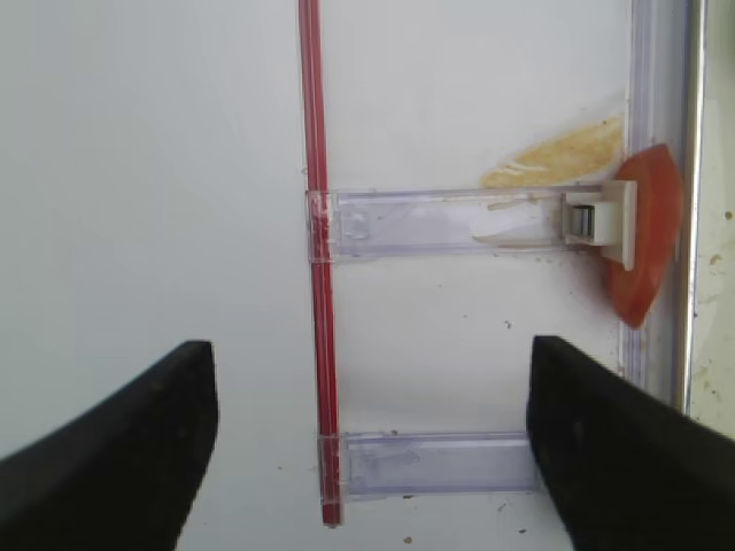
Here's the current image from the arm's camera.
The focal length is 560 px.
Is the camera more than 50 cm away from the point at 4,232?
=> No
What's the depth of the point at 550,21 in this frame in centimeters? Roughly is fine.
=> 28 cm
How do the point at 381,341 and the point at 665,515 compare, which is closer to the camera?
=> The point at 665,515
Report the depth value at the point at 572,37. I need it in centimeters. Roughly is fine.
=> 28 cm
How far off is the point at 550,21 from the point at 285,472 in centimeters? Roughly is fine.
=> 28 cm
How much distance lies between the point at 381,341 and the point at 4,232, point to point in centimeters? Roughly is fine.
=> 21 cm
